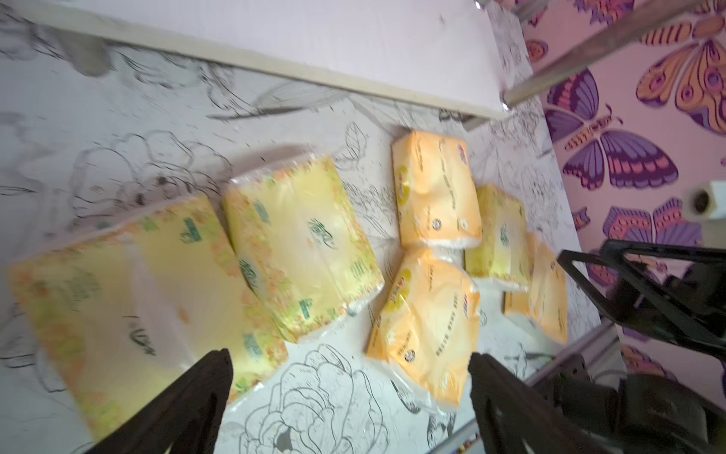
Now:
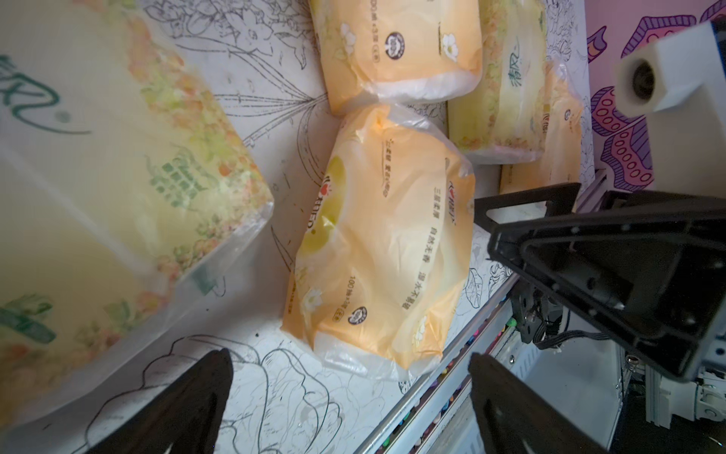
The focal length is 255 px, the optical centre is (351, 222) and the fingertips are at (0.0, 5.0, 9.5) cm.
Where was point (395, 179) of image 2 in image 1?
[434, 284]
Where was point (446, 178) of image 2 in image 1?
[461, 289]
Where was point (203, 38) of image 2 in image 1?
[356, 211]
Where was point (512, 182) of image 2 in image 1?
[512, 306]
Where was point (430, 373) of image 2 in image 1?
[450, 442]
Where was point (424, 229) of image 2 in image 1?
[448, 311]
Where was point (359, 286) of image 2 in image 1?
[412, 337]
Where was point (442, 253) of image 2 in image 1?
[458, 331]
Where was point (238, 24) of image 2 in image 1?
[368, 206]
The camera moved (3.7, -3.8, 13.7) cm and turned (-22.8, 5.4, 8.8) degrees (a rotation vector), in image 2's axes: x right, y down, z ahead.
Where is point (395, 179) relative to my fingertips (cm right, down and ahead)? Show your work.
In image 1: (434, 284)
Lens distortion: small
With the camera's turn undone = (434, 284) rotated by (22.8, -5.4, -8.8) degrees = (408, 170)
Shift in x = 408 − 395 = 13 px
Pixels from centre = 408 − 351 = 57 px
Depth = (focal length × move right − pixels from centre × move ahead) ÷ shift = (255 × 3.7 − 57 × 13.7) ÷ 13 = (943.5 − 780.9) ÷ 13 = 162.6 ÷ 13 = 12.5 cm
Right of the camera = (x − centre x) × depth ÷ focal length = (395 − 351) × 12.5 ÷ 255 = 2.2 cm
Down from the camera = (y − centre y) × depth ÷ focal length = (179 − 222) × 12.5 ÷ 255 = -2.1 cm
Offset = (right, down, depth) − fingertips = (2.2, -2.1, 12.5) − (0.0, 5.0, 9.5) = (2.2, -7.1, 3.0) cm
Would closing now pinch that exact spot? no
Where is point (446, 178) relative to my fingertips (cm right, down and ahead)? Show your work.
In image 1: (461, 289)
Lens distortion: small
With the camera's turn undone = (461, 289) rotated by (22.8, -5.4, -8.8) degrees = (433, 171)
Shift in x = 433 − 446 = -13 px
Pixels from centre = 433 − 351 = 82 px
Depth = (focal length × move right − pixels from centre × move ahead) ÷ shift = (255 × 3.7 − 82 × 13.7) ÷ (-13) = (943.5 − 1123.4) ÷ (-13) = -179.9 ÷ (-13) = 13.8 cm
Right of the camera = (x − centre x) × depth ÷ focal length = (446 − 351) × 13.8 ÷ 255 = 5.1 cm
Down from the camera = (y − centre y) × depth ÷ focal length = (178 − 222) × 13.8 ÷ 255 = -2.4 cm
Offset = (right, down, depth) − fingertips = (5.1, -2.4, 13.8) − (0.0, 5.0, 9.5) = (5.1, -7.4, 4.3) cm
Would closing now pinch that exact spot? no
